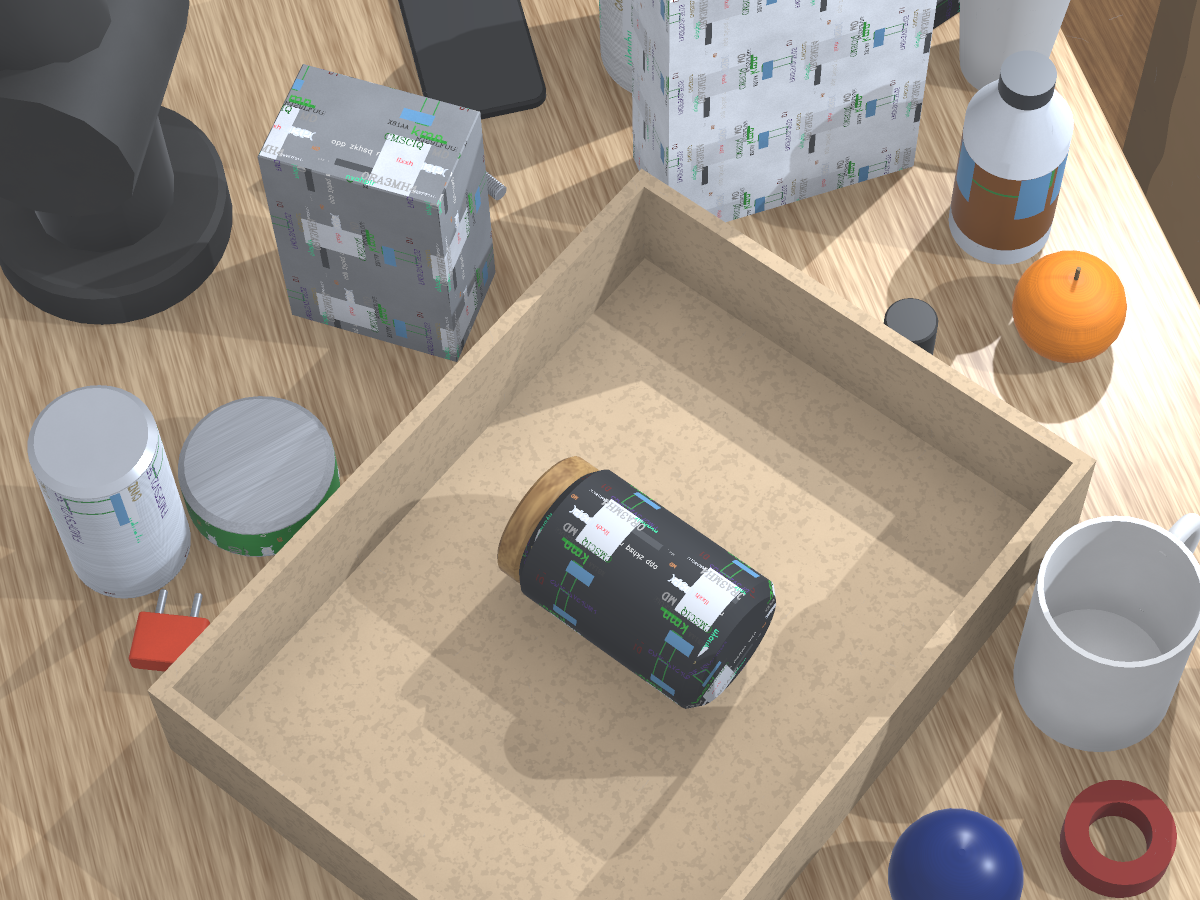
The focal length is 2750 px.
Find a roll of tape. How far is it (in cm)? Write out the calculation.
Pixel: (1132, 809)
Endpoints: (1066, 815), (1169, 862)
Size in the image = √((1169 - 1066)² + (862 - 815)²) = 113 px
Actual size ≈ 5.5 cm
Depth = focal length × actual size / size in the image = 2750 × 5.5 / 113 = 133.8 cm
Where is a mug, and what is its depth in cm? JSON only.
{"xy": [1114, 616], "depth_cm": 146.1}
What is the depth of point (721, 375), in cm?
153.9
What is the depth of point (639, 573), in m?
1.392
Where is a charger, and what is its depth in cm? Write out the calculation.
Pixel: (164, 635)
Endpoints: (147, 612), (186, 648)
Size in the image = √((186 - 147)² + (648 - 612)²) = 53 px
Actual size ≈ 3.0 cm
Depth = focal length × actual size / size in the image = 2750 × 3.0 / 53 = 155.7 cm
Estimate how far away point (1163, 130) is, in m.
2.160
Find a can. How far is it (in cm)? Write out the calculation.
Pixel: (256, 473)
Endpoints: (198, 529), (309, 411)
Size in the image = √((309 - 198)² + (529 - 411)²) = 162 px
Actual size ≈ 8.8 cm
Depth = focal length × actual size / size in the image = 2750 × 8.8 / 162 = 149.4 cm
